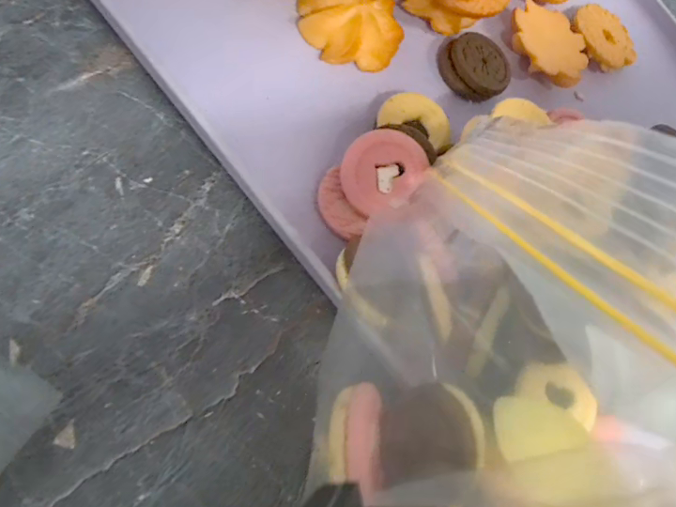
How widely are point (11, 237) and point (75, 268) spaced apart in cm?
1.7

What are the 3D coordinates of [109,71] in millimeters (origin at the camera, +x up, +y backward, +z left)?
(57, -230, 69)

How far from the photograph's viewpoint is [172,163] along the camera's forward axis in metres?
0.22

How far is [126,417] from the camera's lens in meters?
0.20

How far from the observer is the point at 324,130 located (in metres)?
0.24

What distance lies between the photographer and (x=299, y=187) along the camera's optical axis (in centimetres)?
23.2

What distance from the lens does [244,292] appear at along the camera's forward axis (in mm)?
216

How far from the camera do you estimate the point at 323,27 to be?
25.0 cm

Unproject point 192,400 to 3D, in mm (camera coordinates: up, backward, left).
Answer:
(-36, -201, 36)

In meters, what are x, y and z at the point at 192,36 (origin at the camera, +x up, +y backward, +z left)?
(0.073, -0.240, 0.048)

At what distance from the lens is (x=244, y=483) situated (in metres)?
0.20

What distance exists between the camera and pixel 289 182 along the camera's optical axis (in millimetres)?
231

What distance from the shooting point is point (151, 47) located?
23.2cm

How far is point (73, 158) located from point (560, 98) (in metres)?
0.20
